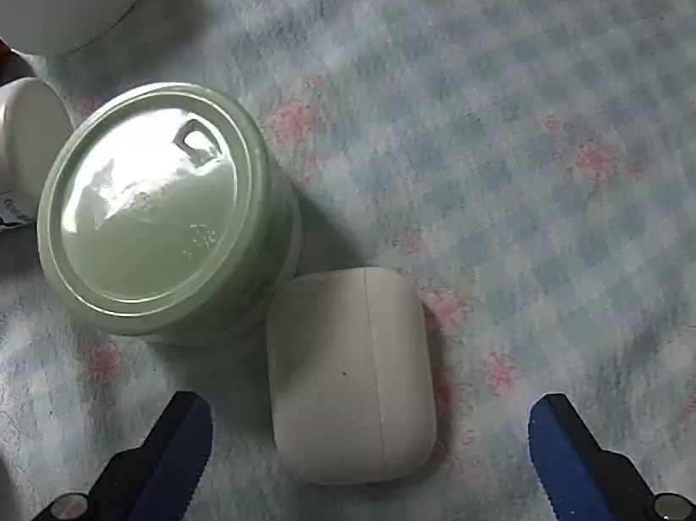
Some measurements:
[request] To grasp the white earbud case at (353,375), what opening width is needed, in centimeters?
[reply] 4.4 cm
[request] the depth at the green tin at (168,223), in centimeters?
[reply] 12.0 cm
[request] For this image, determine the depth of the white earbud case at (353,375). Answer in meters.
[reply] 0.132 m
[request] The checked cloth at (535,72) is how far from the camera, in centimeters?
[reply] 16.8 cm
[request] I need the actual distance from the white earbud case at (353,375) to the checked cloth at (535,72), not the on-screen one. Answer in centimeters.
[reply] 12.2 cm
